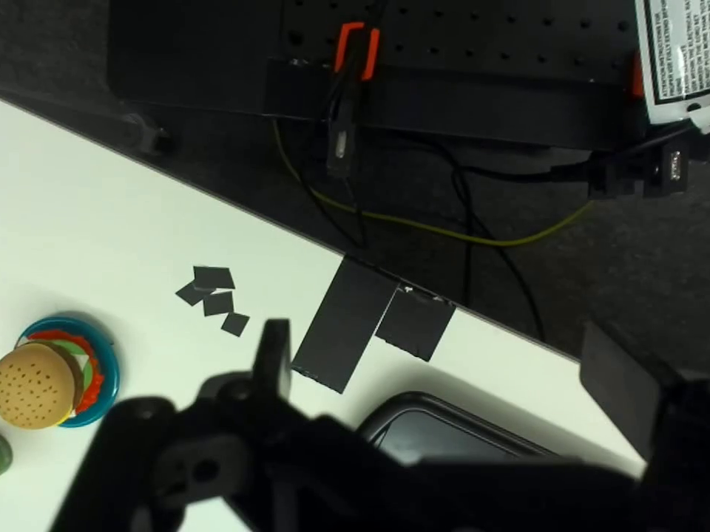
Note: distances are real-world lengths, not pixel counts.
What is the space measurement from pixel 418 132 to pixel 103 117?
1.030m

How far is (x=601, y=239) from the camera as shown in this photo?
1235mm

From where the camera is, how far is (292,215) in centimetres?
127.0

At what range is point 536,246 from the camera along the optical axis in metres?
1.245

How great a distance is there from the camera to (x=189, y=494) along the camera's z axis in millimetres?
112

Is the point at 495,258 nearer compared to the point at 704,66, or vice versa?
the point at 704,66

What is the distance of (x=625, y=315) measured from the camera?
4.139ft

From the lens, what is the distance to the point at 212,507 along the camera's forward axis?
1.574ft

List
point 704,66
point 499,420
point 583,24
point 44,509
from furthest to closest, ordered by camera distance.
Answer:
1. point 44,509
2. point 499,420
3. point 583,24
4. point 704,66

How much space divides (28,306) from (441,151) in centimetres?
93.2

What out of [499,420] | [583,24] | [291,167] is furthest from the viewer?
[291,167]

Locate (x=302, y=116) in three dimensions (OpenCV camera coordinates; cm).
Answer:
(-4.2, -11.9, 42.8)

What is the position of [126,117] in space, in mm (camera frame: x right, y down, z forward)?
(-509, -331, 1183)

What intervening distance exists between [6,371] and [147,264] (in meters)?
0.131

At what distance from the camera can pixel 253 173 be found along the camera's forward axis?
1257mm

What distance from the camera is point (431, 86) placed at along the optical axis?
0.414 meters

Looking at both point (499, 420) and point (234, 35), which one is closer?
point (234, 35)

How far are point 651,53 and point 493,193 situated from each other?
0.871 m

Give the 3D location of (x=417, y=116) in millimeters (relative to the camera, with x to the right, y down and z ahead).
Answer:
(47, -115, 419)

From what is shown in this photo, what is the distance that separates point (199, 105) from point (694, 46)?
35.1cm

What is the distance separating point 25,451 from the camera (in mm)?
480

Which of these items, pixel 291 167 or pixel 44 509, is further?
pixel 291 167

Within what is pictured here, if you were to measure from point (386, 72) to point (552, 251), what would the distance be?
3.078 feet
